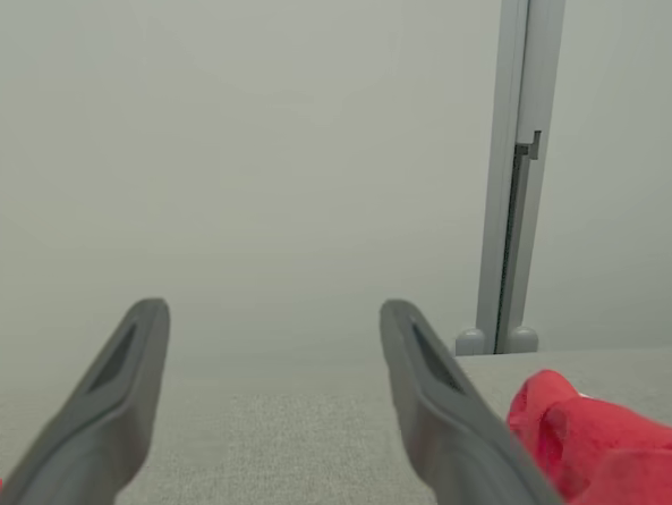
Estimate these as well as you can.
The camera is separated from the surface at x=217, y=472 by 32.8 cm.
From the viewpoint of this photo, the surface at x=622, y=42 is 65.9 cm away.
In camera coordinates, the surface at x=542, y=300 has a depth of 76.3 cm.
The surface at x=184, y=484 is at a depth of 31.8 cm.
